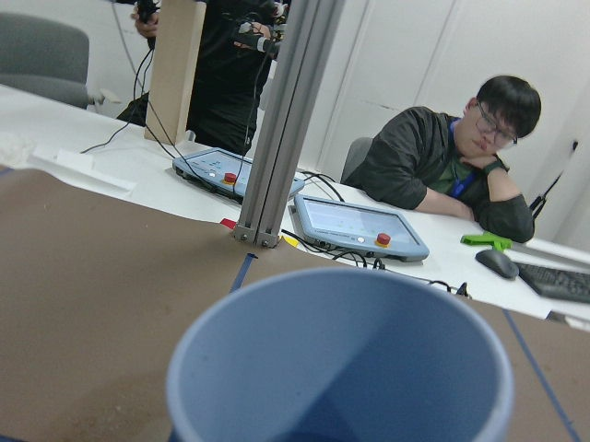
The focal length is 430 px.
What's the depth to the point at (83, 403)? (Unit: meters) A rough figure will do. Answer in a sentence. The depth of the point at (83, 403) is 0.35 meters.
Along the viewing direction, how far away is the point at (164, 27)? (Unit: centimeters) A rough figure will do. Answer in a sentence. The depth of the point at (164, 27) is 112 centimeters.
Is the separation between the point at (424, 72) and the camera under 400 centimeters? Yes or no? yes
